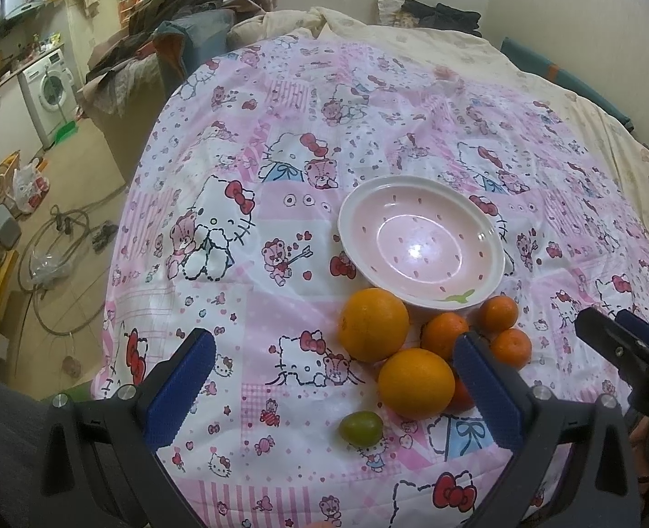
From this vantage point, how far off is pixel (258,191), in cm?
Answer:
32.0 cm.
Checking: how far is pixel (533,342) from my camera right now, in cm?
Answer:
23.2 cm.
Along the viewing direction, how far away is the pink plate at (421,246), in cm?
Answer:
31.5 cm.
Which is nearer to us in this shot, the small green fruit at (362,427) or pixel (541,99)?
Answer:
The small green fruit at (362,427).
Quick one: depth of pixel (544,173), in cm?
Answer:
38.5 cm.
